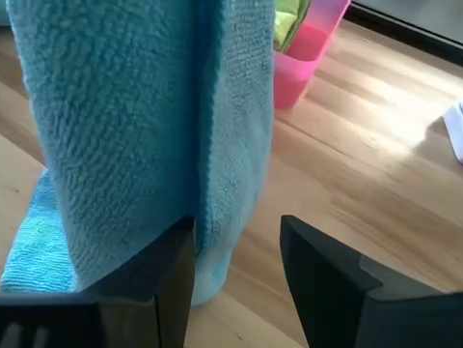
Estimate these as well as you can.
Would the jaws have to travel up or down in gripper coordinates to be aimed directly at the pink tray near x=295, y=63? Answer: up
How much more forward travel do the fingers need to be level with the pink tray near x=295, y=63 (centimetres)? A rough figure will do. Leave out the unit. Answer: 20
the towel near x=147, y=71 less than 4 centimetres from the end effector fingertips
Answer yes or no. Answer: no
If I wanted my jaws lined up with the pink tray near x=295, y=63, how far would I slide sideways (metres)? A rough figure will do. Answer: right by 0.06
